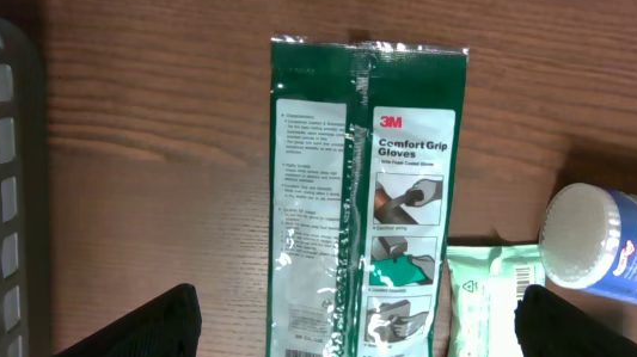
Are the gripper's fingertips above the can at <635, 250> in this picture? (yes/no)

No.

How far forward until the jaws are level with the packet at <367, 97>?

Approx. 20.0 centimeters.

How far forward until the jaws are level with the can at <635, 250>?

Approx. 12.5 centimeters.

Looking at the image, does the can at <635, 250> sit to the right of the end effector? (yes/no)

Yes.

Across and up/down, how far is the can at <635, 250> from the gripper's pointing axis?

Right 17.5 centimeters, then down 8.0 centimeters.

